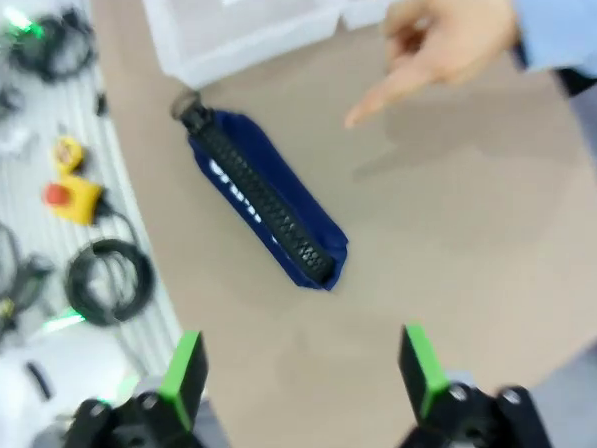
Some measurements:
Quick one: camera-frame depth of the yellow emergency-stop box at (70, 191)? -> Roughly 505 mm.
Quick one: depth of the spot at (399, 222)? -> Roughly 401 mm.
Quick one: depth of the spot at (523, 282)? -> Roughly 388 mm.
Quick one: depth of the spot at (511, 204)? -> Roughly 393 mm.
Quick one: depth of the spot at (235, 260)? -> Roughly 411 mm.
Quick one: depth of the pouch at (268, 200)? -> Roughly 318 mm.
